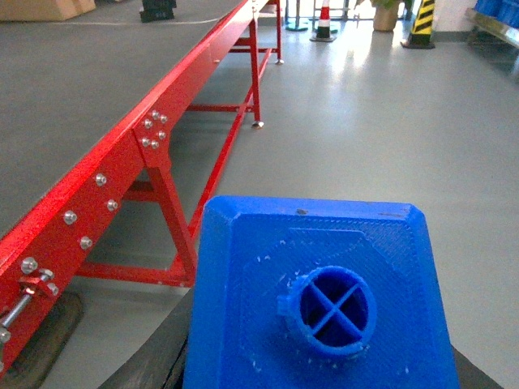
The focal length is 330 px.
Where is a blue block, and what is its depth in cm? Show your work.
Pixel: (318, 296)
Edges: (195, 292), (439, 292)
Span in the image = 439 - 195 = 244 px
Real span ≈ 4.8 cm
Distance from the camera = focal length × real span / span in the image = 330 × 4.8 / 244 = 6.5 cm
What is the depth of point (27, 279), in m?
0.398
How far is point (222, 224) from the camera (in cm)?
6.5
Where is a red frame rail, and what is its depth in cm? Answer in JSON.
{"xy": [60, 242], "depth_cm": 46.2}
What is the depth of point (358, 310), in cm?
6.3
